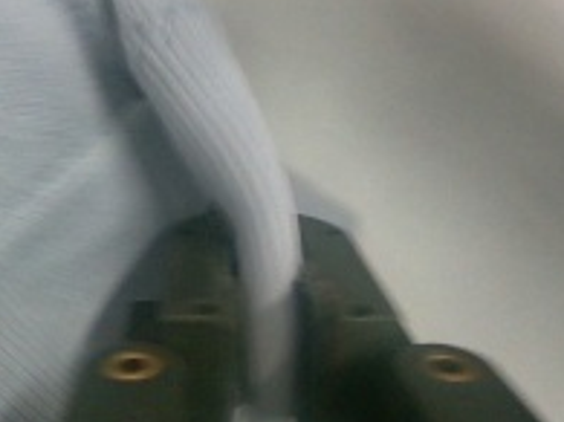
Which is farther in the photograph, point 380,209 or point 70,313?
point 380,209

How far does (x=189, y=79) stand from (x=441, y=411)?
0.217 ft

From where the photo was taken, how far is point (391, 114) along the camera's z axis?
6.77 inches

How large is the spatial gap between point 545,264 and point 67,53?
12.6 centimetres

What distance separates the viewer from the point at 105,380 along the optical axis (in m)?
0.067

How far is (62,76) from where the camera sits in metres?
0.121

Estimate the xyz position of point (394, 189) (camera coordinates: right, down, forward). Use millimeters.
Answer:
(27, -5, 162)

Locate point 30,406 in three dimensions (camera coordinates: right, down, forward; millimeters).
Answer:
(-40, 31, 94)

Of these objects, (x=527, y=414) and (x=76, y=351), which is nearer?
(x=527, y=414)

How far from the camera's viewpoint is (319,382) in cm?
8.0

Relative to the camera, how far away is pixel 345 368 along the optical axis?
0.260ft

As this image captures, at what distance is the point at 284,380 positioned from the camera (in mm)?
96

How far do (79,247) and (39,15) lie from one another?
0.048 metres

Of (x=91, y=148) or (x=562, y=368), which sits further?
(x=562, y=368)

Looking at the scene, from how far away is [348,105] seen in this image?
16.8 centimetres

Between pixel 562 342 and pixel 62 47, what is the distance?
0.133 metres

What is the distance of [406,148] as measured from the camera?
0.553 ft

